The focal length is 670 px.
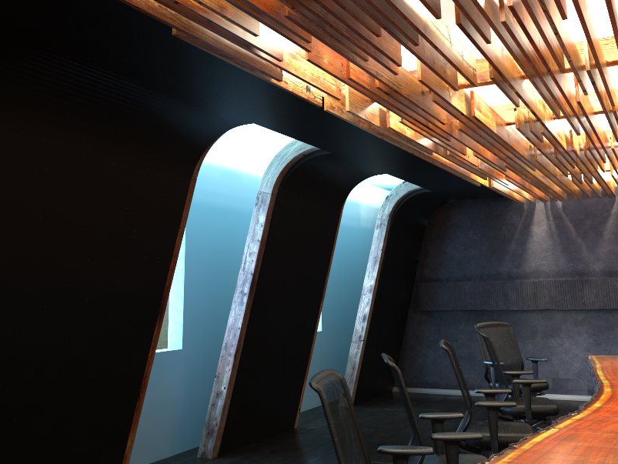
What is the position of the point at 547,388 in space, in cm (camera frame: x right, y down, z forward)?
(271, 175, 792)

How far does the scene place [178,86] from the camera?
464 centimetres

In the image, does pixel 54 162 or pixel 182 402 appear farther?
pixel 182 402

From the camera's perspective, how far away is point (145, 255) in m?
5.69

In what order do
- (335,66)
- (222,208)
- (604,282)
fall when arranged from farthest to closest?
(604,282) → (222,208) → (335,66)

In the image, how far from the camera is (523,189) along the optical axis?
9.08 meters

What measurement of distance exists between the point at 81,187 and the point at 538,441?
3416mm

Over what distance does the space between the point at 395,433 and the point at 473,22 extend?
19.9 ft

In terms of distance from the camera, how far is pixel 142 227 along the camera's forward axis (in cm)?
559

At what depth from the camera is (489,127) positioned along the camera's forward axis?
215 inches

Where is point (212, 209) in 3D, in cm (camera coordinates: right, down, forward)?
(-117, -28, 823)

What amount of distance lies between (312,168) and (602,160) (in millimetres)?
3080

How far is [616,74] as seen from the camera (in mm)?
6115

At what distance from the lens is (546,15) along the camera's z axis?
3.12 m

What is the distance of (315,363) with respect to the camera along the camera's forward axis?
34.0ft

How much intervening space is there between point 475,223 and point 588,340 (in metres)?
2.40

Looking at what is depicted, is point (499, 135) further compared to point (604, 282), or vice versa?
point (604, 282)

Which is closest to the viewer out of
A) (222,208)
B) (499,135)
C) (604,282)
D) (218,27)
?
(218,27)

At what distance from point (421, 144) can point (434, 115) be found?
101cm

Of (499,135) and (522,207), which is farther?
(522,207)

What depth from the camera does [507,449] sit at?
3.64 m

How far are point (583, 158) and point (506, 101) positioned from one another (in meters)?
1.03

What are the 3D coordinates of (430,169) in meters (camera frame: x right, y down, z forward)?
(1.46, -0.75, 8.07)
